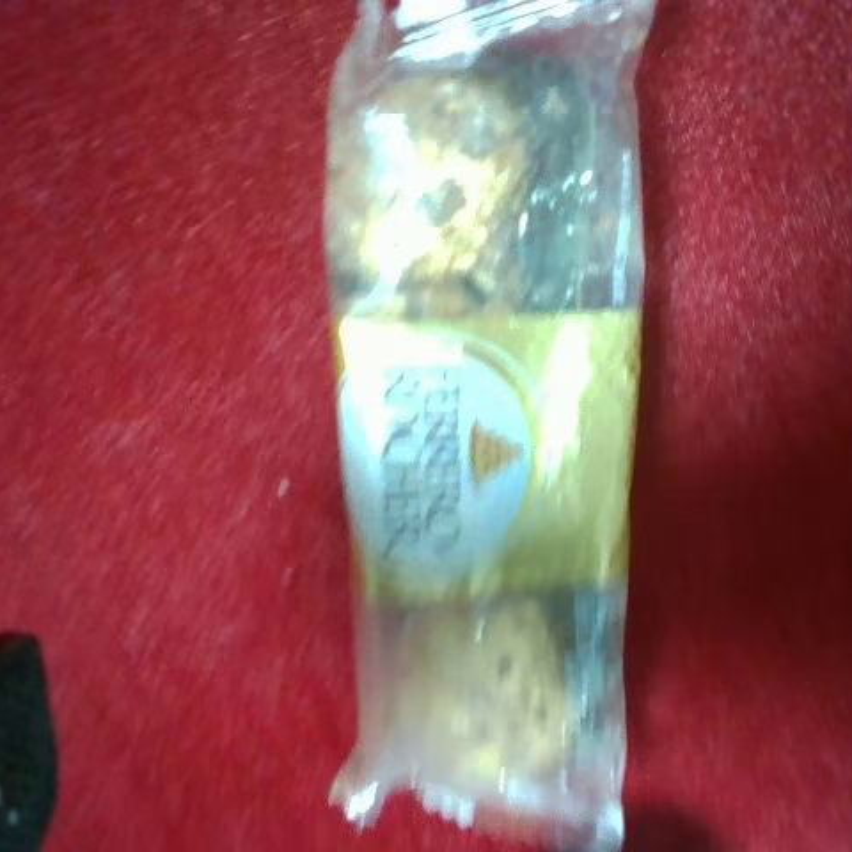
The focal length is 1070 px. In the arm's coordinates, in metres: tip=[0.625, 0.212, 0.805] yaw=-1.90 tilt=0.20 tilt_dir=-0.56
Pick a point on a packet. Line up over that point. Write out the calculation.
Packet: pixel (483, 244)
Where the gripper would land: (469, 569)
Gap right in the image ≈ 0.002 m
Gap up in the image ≈ 0.049 m
Image right, in the arm's axes = (cos(yaw), sin(yaw)) = (cos(-1.90), sin(-1.90)) = (-0.323, -0.946)
Image up, in the arm's axes = (-sin(yaw), cos(yaw)) = (0.946, -0.323)
Move = gap right · image right + gap up · image up = 0.002 · (-0.323, -0.946) + 0.049 · (0.946, -0.323) = (0.046, -0.018) m
Goal = tip + move = (0.625, 0.212) + (0.046, -0.018) = (0.671, 0.194) m
Length of the move = √(0.046² + (-0.018)²) = 0.049 m
Lined up before the move (within 0.02 m)? 0.049 ≥ 0.02, so no
